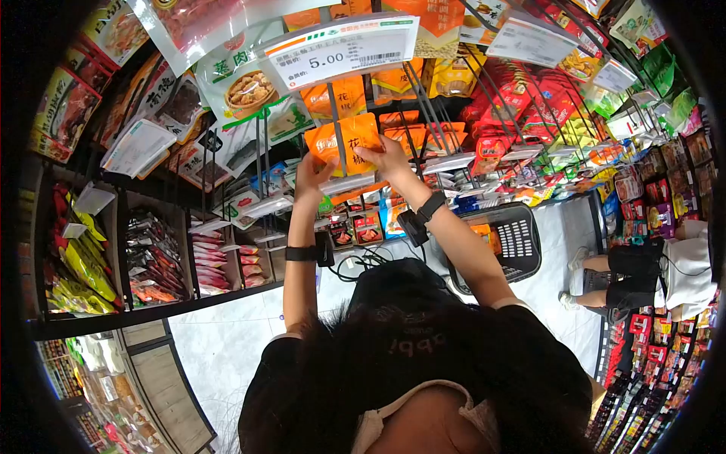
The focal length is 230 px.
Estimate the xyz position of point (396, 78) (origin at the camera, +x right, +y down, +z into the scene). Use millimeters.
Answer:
(57, -365, 469)

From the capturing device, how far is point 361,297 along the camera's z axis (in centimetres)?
53.8

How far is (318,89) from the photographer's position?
40.5 cm

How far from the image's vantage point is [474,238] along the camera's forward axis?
349 millimetres

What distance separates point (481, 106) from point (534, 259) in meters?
0.863

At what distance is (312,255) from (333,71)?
0.323m

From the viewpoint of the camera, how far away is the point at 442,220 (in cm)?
37.8

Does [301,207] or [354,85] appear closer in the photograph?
[301,207]

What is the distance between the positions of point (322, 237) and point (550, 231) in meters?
1.729

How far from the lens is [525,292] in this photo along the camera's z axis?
1374 mm

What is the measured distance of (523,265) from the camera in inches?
41.29

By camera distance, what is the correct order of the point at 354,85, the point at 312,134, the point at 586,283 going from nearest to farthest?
1. the point at 312,134
2. the point at 354,85
3. the point at 586,283

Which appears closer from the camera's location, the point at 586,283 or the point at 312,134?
the point at 312,134

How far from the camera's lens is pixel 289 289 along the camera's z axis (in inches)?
14.93

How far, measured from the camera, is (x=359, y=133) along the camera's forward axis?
397 mm

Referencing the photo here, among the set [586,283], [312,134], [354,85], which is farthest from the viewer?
[586,283]

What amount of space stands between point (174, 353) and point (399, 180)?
7.591 feet

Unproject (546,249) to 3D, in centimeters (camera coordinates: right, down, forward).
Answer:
(129.5, 13.1, 137.7)

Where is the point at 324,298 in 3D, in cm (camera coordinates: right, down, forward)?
(-29.7, 42.2, 140.7)

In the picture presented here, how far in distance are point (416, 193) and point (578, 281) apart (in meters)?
1.934

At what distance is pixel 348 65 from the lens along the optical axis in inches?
4.50

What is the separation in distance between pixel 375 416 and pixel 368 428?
0.039ft
